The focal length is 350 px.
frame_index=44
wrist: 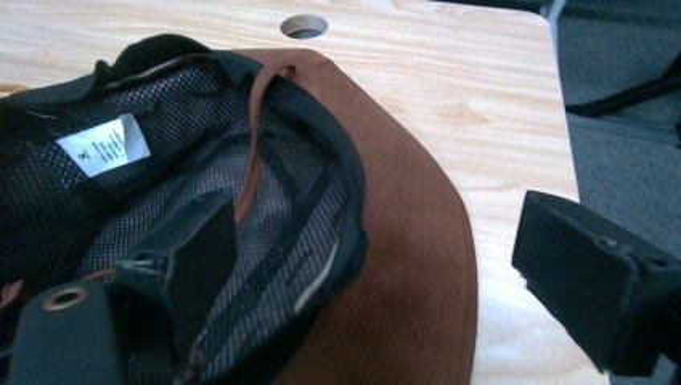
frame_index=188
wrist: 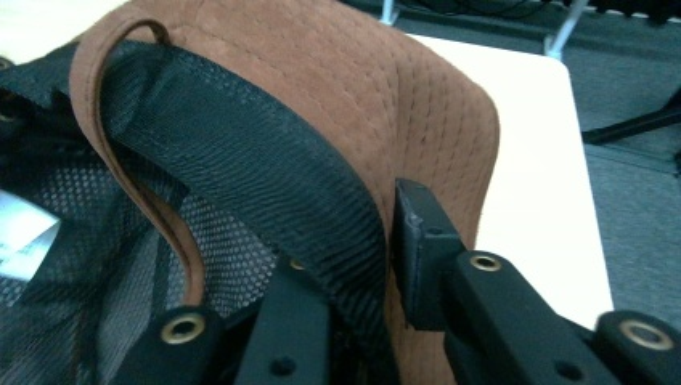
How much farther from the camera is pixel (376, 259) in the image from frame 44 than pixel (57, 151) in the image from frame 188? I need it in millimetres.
84

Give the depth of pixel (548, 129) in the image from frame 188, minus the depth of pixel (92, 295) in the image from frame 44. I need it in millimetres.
289

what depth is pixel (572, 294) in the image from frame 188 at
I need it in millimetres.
244

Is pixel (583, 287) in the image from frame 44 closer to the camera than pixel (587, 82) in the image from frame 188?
Yes

